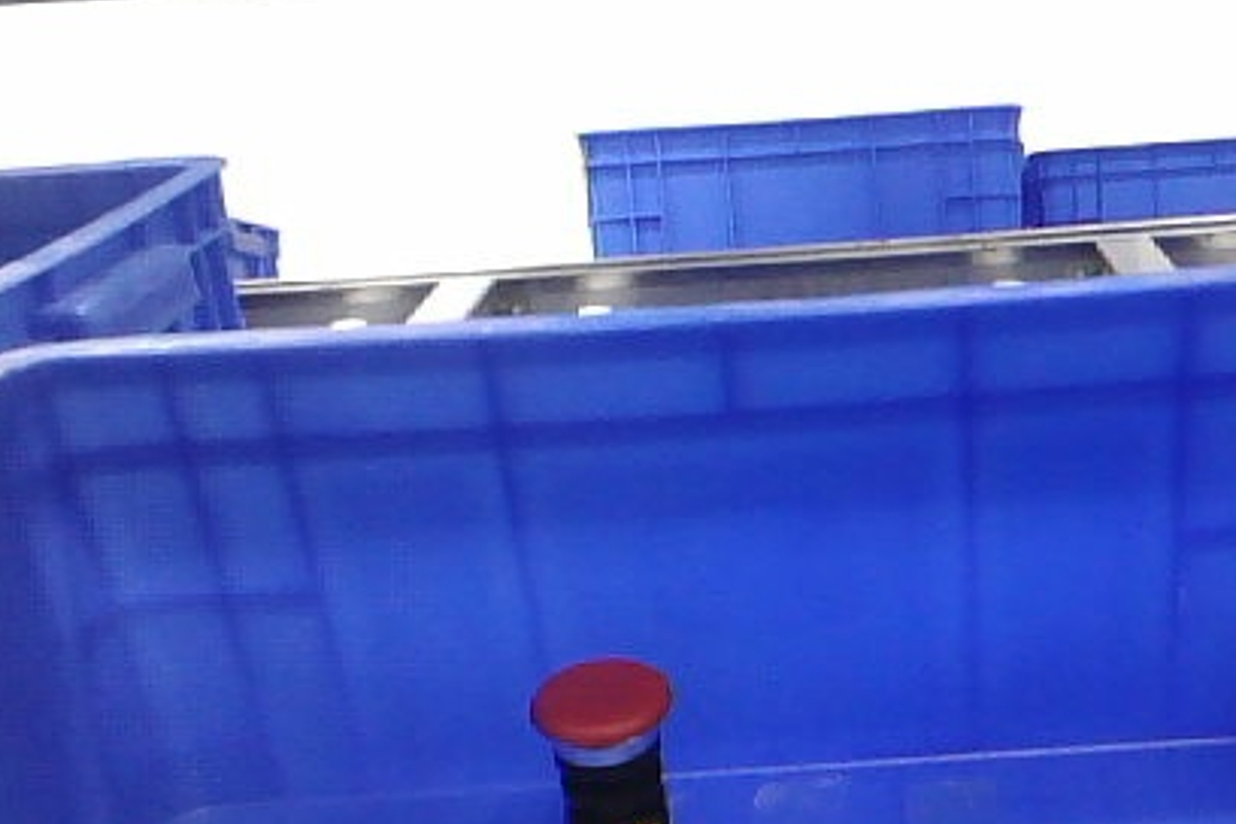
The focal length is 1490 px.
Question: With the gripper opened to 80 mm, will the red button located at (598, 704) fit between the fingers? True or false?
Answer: True.

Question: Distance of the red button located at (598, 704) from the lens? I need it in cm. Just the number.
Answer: 40.6

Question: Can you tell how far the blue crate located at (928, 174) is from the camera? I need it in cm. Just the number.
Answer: 144.3

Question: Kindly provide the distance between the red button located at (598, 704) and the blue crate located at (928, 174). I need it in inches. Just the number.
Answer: 44.5

